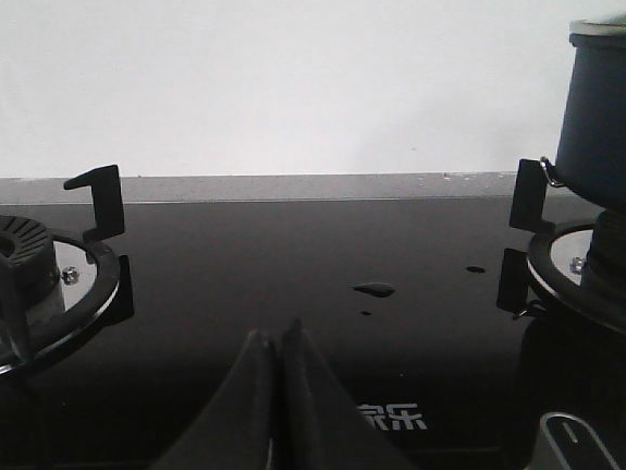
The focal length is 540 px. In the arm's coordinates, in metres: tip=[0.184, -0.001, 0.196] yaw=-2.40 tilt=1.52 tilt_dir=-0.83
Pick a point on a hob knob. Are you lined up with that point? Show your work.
Hob knob: pixel (566, 469)
Where the gripper would land, going straight down: below the picture
Offset right in the picture ≈ 0.092 m
Offset up in the picture ≈ 0.030 m
Picture right, in the arm's axes = (cos(yaw), sin(yaw)) = (cos(-2.40), sin(-2.40)) = (-0.737, -0.675)
Picture up, in the arm's axes = (-sin(yaw), cos(yaw)) = (0.675, -0.737)
Move = offset right × picture right + offset up × picture up = 0.092 × (-0.737, -0.675) + 0.030 × (0.675, -0.737) = (-0.048, -0.084) m
Goal = tip + move = (0.184, -0.001) + (-0.048, -0.084) = (0.136, -0.085) m
Length of the move = √((-0.048)² + (-0.084)²) = 0.097 m
Lined up (within 0.02 m)? 0.097 ≥ 0.02, so no
